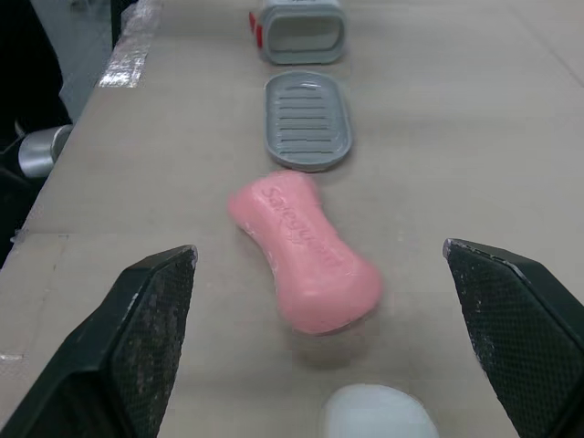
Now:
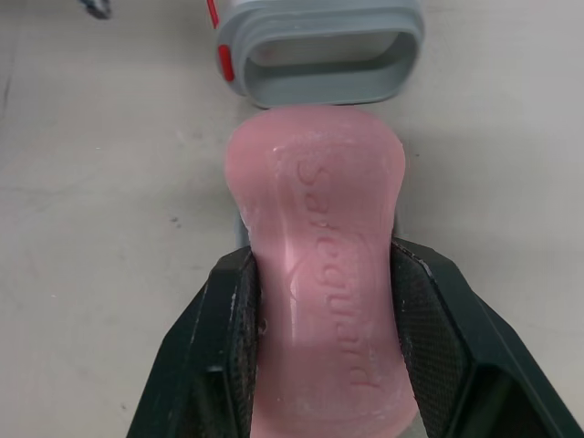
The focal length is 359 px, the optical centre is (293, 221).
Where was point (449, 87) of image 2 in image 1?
[367, 55]
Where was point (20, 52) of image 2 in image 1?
[155, 44]
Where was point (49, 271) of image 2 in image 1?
[168, 111]
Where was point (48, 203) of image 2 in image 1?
[168, 90]
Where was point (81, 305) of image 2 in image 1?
[184, 122]
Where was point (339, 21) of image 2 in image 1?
[309, 12]
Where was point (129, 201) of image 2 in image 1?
[208, 90]
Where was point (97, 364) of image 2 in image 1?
[192, 140]
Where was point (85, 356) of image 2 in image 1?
[186, 138]
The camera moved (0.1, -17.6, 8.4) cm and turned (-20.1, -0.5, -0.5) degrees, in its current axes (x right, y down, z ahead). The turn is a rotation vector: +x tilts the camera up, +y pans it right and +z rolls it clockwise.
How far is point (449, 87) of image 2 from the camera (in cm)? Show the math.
Same point in image 1: (367, 55)
Lens distortion: small
Corrected for the turn = (367, 55) rotated by (20.1, 0.5, 0.5) degrees = (394, -137)
Disparity in y = -137 - 87 = -224 px
Pixels from centre = -137 - 221 = -358 px
Depth = (focal length * move down - pixels from centre * move ahead) / disparity = (359 * (-17.6) - (-358) * 8.4) / (-224) = (-6318.4 - (-3007.2)) / (-224) = -3311.2 / (-224) = 14.8 cm
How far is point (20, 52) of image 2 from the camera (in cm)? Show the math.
Same point in image 1: (155, 44)
Lens distortion: small
Corrected for the turn = (155, 44) rotated by (20.1, 0.5, 0.5) degrees = (121, -156)
Disparity in y = -156 - 52 = -208 px
Pixels from centre = -156 - 221 = -377 px
Depth = (focal length * move down - pixels from centre * move ahead) / disparity = (359 * (-17.6) - (-377) * 8.4) / (-208) = (-6318.4 - (-3166.8)) / (-208) = -3151.6 / (-208) = 15.2 cm
